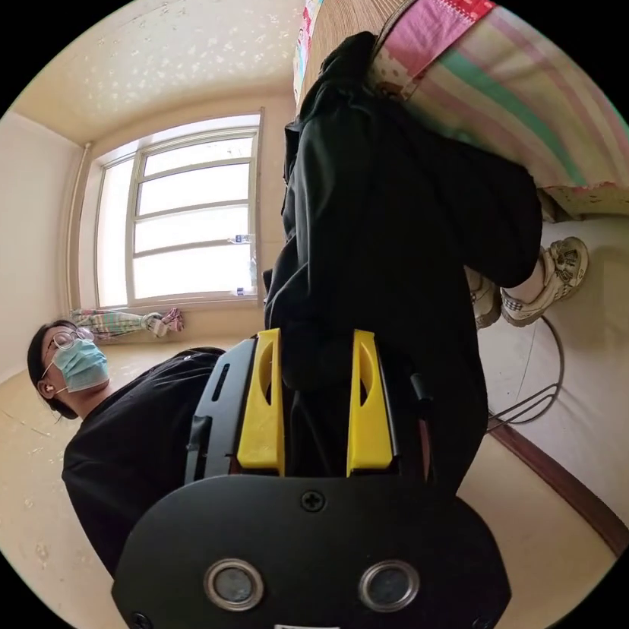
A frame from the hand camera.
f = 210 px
- how far is the spot at pixel (163, 310) from the spot at pixel (271, 171) in real life
- 1.69 m
- I'd like to know the distance between the spot at pixel (200, 260) and the spot at pixel (210, 301).
- 0.45 m
- How far are the spot at pixel (184, 240) and the spot at pixel (236, 317) from each other?
- 1.02 m
- What is the depth value of the spot at pixel (184, 240)?
- 1.92 m
- Tell me how far into the scene the spot at pixel (151, 216) sits, measured from the camera.
- 1.80 m
- In this picture, how far from the camera is the spot at pixel (200, 260)?
- 1.96 m
